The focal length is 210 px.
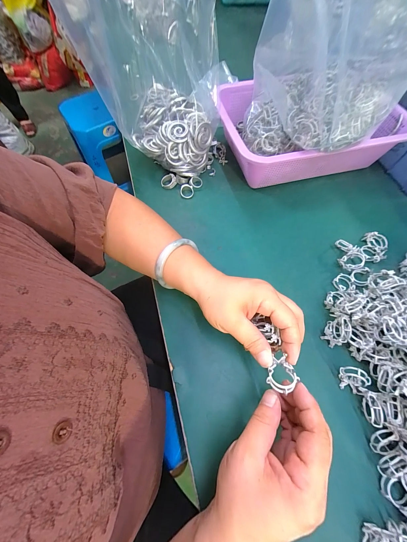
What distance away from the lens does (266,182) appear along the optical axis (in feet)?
1.185

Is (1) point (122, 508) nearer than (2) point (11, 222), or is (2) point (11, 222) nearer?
(2) point (11, 222)

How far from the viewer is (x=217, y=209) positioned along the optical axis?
356mm

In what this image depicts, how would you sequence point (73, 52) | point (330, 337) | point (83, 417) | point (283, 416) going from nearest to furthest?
1. point (83, 417)
2. point (283, 416)
3. point (330, 337)
4. point (73, 52)

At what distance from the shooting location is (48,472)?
13.5 cm

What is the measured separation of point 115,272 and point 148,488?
34.1cm

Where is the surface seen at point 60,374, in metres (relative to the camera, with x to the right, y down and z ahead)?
(-0.109, 0.079, 0.160)

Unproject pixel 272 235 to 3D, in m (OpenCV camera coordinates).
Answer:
(0.112, -0.058, 0.341)

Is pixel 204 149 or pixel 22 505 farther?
pixel 204 149

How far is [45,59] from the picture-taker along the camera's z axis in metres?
1.637

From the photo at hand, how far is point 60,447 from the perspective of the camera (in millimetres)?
147

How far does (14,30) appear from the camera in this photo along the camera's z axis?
1.521m

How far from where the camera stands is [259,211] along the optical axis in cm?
35.6

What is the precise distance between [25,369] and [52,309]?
4.5cm

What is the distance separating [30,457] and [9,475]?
0.035 ft

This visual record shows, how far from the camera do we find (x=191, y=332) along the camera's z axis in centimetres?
27.4

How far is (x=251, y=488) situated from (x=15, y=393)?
0.567 ft

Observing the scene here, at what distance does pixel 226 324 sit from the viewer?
0.673 ft

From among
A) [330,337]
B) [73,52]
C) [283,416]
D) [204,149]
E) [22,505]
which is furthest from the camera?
[73,52]

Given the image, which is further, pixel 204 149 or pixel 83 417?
pixel 204 149

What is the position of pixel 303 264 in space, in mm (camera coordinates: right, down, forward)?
(151, -9, 316)

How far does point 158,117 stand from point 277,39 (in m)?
0.473

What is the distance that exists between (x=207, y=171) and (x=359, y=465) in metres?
0.453
